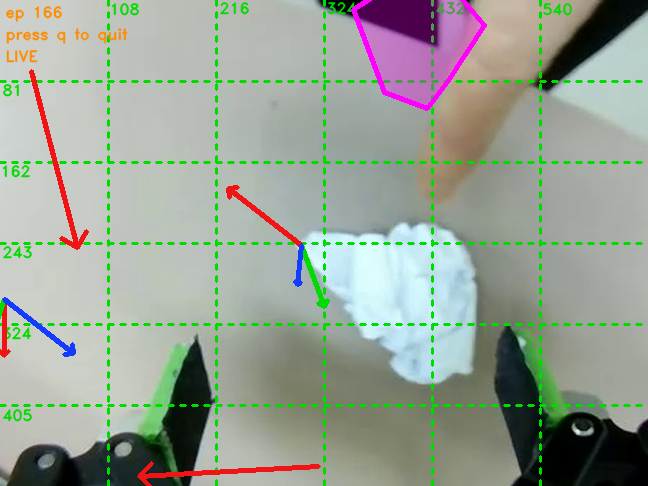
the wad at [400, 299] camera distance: 0.172 m.
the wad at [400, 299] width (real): 0.046 m.
